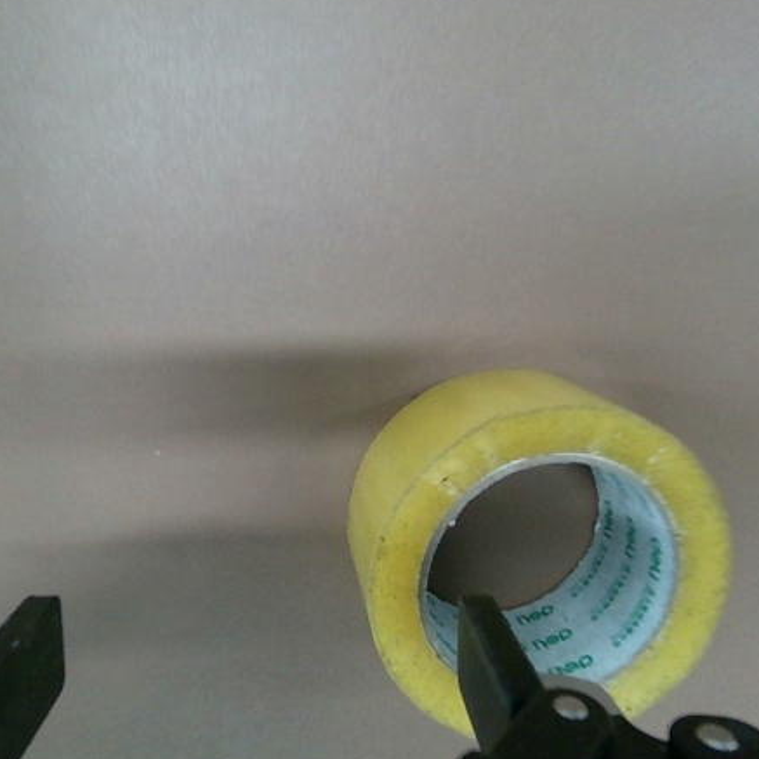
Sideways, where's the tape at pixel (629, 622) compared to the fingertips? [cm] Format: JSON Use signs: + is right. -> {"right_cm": 11.3}
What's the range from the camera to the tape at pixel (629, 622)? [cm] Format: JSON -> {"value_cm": 21.0}
